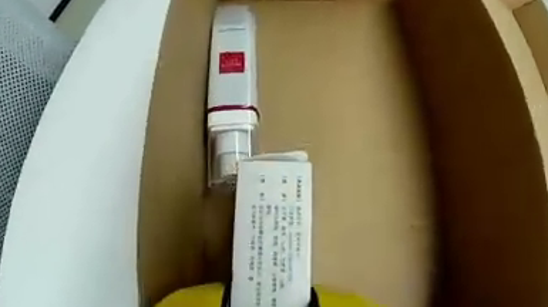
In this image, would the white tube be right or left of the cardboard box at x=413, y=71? left
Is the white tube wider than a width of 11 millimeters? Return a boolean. true
